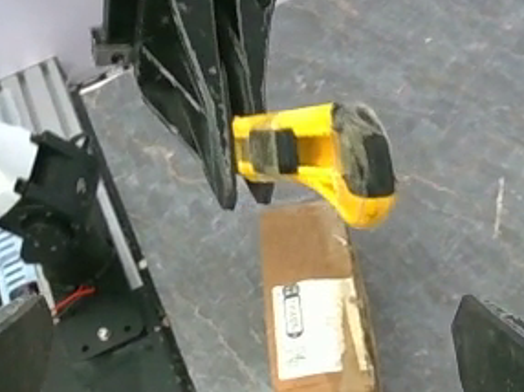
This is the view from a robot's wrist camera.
A shout from the camera bounces off each object. Which of the white label at 310,304 or the yellow utility knife at 330,147 sends its echo back quicker?
Answer: the yellow utility knife
Moving straight from the camera at a steady speed, which of the white label at 310,304 or the yellow utility knife at 330,147 would be reached sooner?
Answer: the yellow utility knife
